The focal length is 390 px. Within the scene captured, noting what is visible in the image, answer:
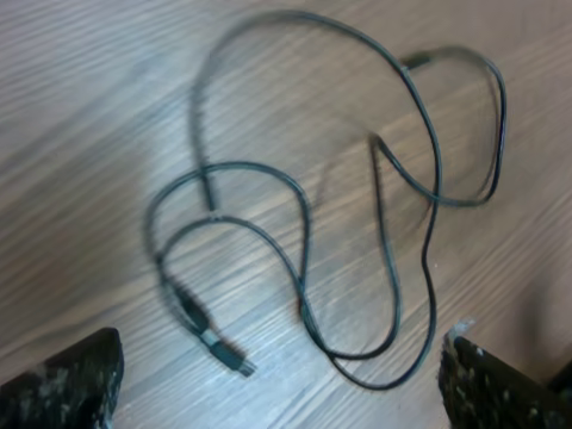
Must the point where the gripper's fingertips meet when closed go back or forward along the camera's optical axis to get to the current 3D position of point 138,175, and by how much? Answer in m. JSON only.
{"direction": "forward", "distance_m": 0.167}

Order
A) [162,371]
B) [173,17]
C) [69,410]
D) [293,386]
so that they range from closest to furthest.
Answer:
[69,410] < [173,17] < [162,371] < [293,386]

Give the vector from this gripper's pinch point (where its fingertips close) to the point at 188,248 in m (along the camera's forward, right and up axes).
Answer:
(0.186, -0.070, 0.009)

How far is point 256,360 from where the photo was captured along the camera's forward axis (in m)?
0.313

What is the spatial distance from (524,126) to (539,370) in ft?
0.933

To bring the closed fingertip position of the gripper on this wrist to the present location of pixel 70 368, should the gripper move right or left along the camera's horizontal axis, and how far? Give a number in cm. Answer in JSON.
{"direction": "left", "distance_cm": 4.0}

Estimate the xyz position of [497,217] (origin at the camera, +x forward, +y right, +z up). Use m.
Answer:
(0.390, 0.215, -0.003)

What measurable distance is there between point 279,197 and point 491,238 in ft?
0.773

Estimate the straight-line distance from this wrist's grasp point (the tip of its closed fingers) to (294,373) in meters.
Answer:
0.254

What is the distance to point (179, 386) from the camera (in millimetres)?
292

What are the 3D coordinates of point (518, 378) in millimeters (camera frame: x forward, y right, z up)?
(70, 43, -30)

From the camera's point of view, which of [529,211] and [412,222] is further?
[529,211]

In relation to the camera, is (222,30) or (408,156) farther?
(408,156)

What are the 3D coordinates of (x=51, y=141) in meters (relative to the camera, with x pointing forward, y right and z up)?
(0.241, -0.147, 0.046)

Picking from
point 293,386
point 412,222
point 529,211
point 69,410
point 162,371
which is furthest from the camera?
point 529,211

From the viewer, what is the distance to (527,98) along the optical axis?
38.4 centimetres

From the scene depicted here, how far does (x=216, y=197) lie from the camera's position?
28.3cm

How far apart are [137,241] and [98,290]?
0.137 ft

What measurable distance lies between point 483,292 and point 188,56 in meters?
0.356

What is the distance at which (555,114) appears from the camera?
15.82 inches

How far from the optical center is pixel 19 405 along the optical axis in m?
0.060

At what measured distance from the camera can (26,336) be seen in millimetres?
251

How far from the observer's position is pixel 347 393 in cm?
35.1

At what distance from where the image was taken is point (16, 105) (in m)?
0.232

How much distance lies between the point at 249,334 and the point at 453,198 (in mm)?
225

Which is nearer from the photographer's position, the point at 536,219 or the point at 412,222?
the point at 412,222
